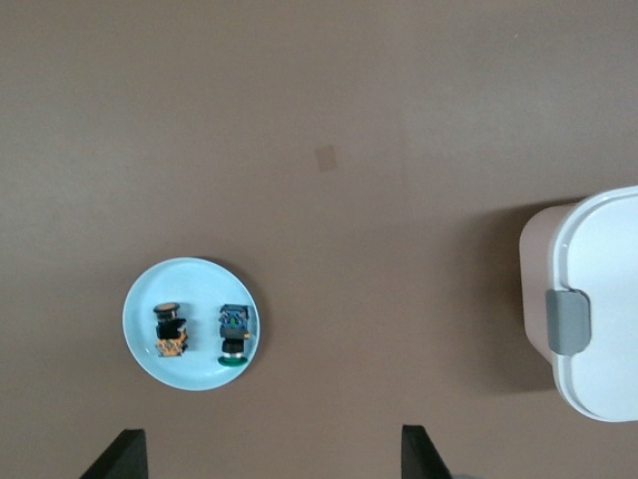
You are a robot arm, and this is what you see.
Question: What direction, left or right, puts the gripper in line with the light blue plate at pixel (x=195, y=283)?
[1] right [2] left
Answer: [2]

Question: how much further forward from fingertips to the light blue plate at pixel (x=195, y=283)
[1] 41.8 cm [2] 68.1 cm
Answer: [1]

Question: Need the vertical delta between the gripper's pointing axis and the light blue plate at pixel (x=195, y=283) in tool coordinates. Give it in centimetres.
Answer: 1.1 cm up

